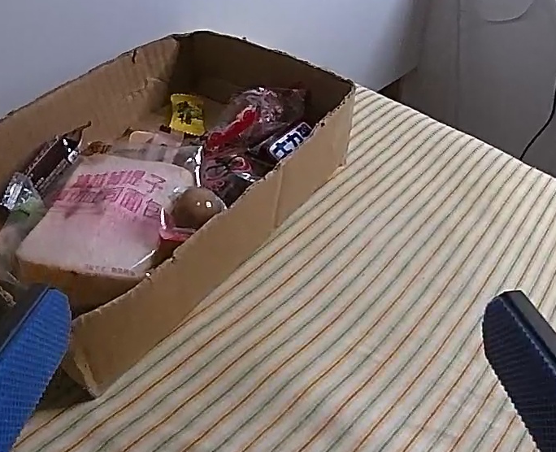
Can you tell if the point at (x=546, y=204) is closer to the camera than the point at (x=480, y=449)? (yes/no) No
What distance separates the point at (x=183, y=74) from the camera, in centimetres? 40.9 centimeters or so.
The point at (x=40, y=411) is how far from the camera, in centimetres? 21.9 centimeters, roughly.
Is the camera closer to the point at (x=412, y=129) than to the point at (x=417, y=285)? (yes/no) No
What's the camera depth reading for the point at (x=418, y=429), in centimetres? Roughly 22.3 centimeters from the viewpoint.
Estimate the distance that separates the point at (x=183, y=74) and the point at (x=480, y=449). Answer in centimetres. It comes to 35.8 centimeters.
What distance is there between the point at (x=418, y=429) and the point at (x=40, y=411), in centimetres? About 18.4 centimeters.
